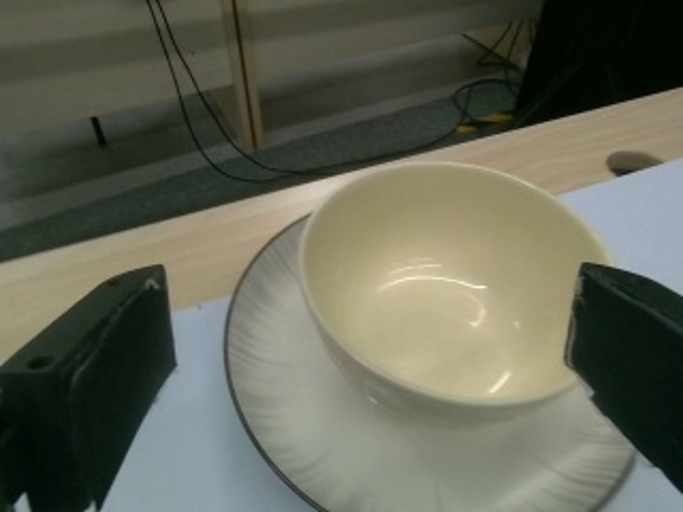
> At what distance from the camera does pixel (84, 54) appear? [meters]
I'd say 1.005 m.
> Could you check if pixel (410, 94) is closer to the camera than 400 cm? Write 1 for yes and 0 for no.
1
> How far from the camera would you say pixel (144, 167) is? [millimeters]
The depth is 1365 mm.
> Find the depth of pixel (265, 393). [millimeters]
I'd estimate 200 mm.
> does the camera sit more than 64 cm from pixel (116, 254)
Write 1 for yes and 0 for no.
0
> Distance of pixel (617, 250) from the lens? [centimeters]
About 28.1 cm from the camera.
